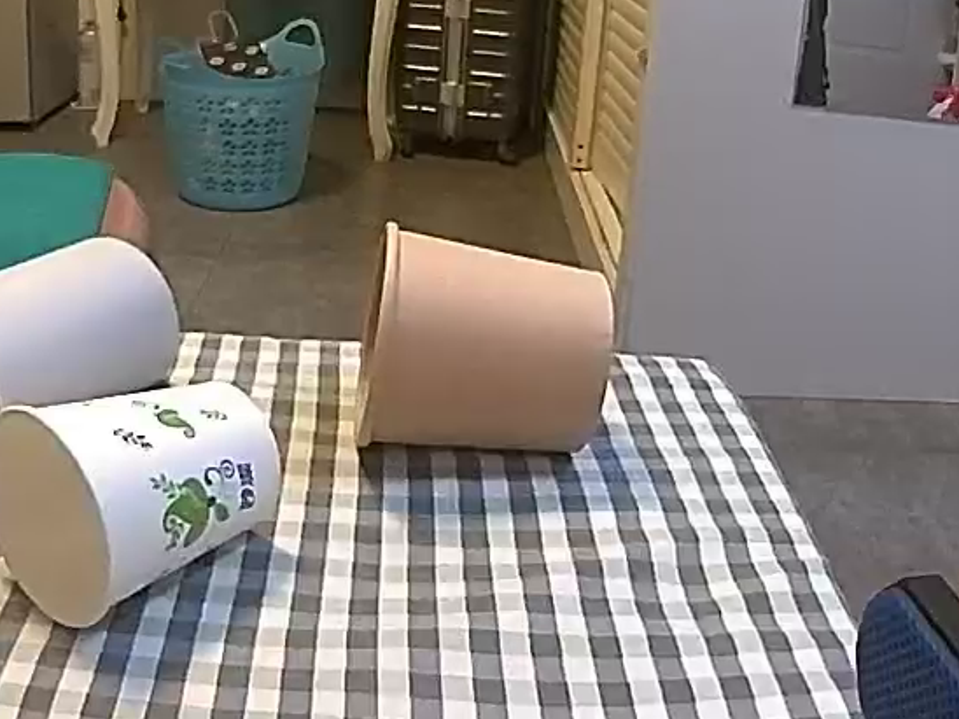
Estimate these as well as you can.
Prompt: For a two-finger grasp, how wide is the tan cup located at 487,352?
A: 17 centimetres B: 9 centimetres C: 5 centimetres D: 33 centimetres
Response: B

Prompt: Based on this photo, what's the distance between the tan cup located at 487,352 and the leaf-print cup located at 109,494?
A: 15 centimetres B: 23 centimetres C: 35 centimetres D: 52 centimetres
Response: A

